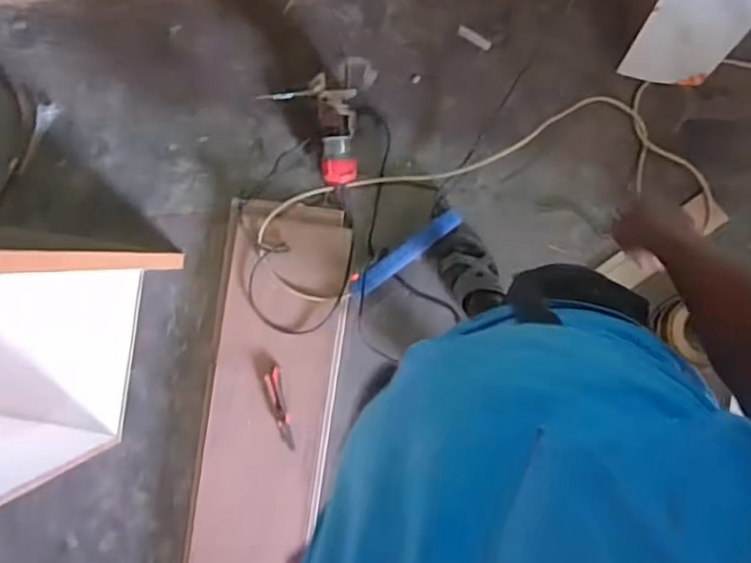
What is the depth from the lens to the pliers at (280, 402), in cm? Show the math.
Opposite edges: (273, 363), (290, 450)
Physical size parallel to the image plane ≈ 20.1 cm
Size in pixels = √((290 − 273)² + (450 − 363)²) = 89 px
Focal length ≈ 620 px
Distance from the camera = focal length × physical size ÷ size in pixels = 620 × 20.1 ÷ 89 = 140.0 cm
